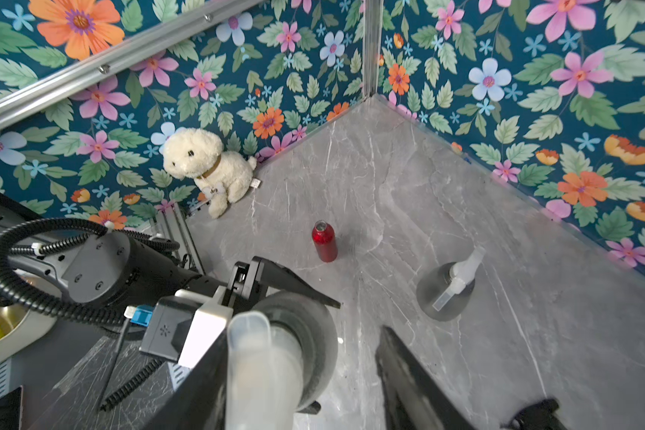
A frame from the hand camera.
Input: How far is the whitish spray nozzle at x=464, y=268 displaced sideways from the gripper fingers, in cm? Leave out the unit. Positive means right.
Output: 23.2
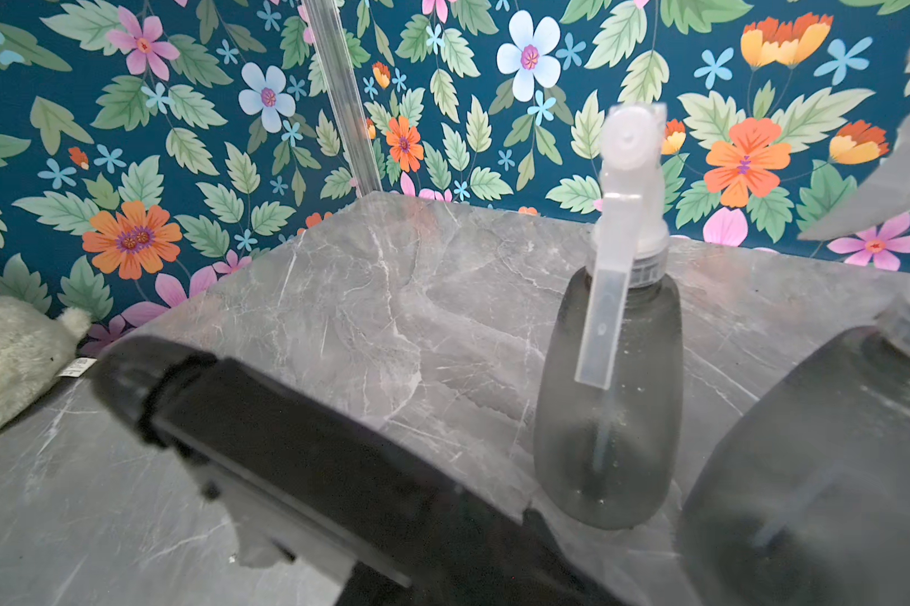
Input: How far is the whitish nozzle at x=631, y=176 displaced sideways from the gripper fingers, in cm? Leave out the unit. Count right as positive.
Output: 4.9
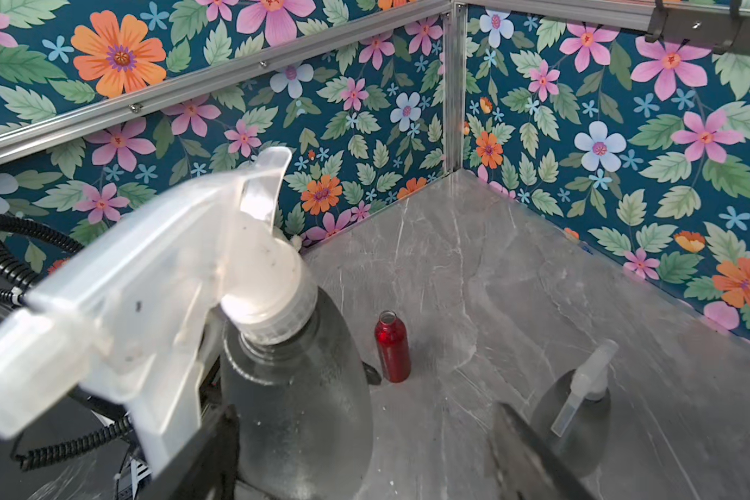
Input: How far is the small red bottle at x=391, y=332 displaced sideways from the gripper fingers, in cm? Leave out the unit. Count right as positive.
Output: 5.3
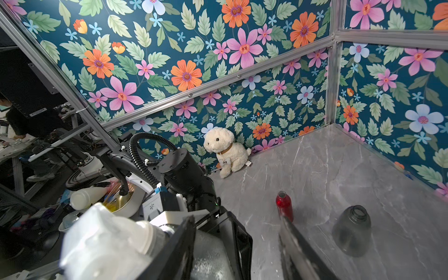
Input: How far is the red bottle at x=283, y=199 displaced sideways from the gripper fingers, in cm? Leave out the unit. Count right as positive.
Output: 15.7
